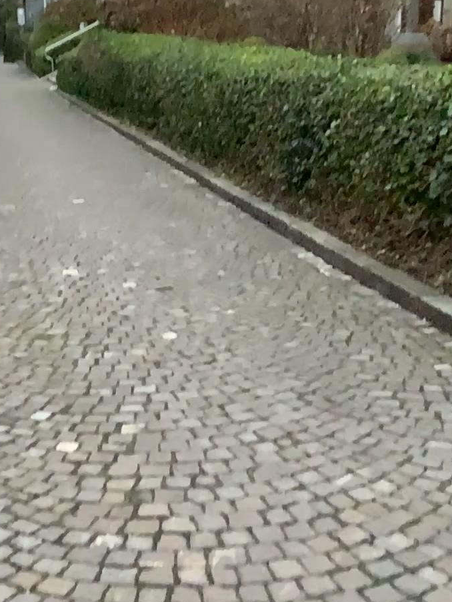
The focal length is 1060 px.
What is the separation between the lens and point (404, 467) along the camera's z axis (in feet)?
12.0

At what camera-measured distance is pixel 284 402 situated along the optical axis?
4289 millimetres

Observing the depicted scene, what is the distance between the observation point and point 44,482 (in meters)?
3.52

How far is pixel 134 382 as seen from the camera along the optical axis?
4.50 metres

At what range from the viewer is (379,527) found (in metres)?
3.22

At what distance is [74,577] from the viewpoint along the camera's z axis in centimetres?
291
